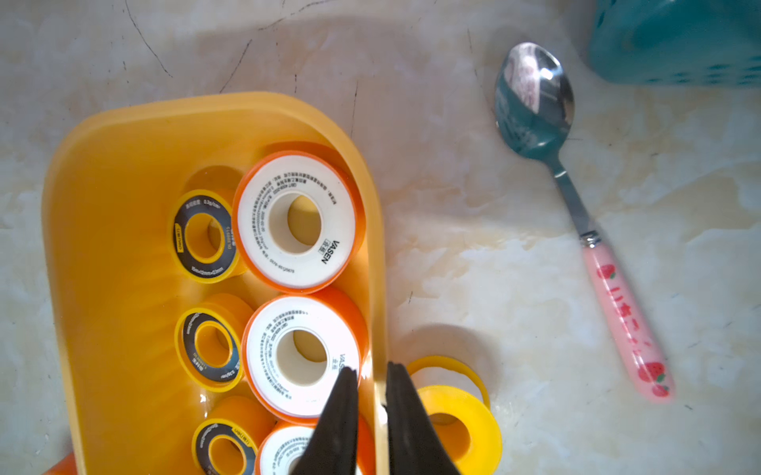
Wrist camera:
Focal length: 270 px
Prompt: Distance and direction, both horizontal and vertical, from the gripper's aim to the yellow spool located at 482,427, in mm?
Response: That's 56 millimeters right and 59 millimeters down.

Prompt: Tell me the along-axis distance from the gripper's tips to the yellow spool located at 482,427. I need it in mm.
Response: That'd be 19 millimeters.

